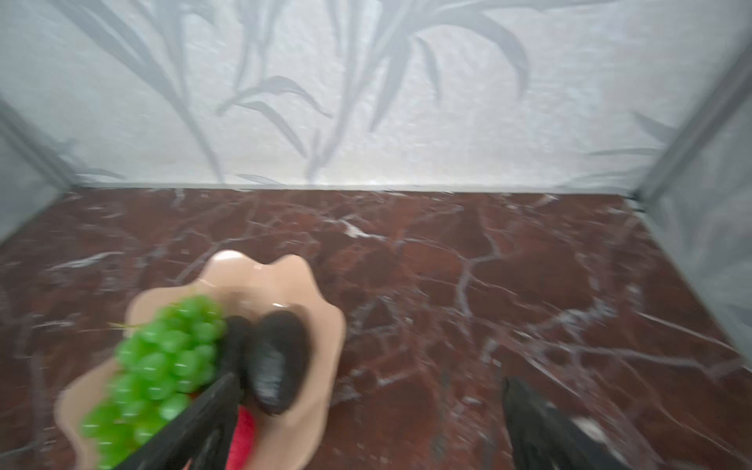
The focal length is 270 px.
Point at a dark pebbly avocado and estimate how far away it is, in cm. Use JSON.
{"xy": [278, 355], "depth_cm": 24.7}
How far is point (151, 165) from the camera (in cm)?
58.3
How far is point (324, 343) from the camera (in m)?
0.271
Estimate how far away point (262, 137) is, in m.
0.503
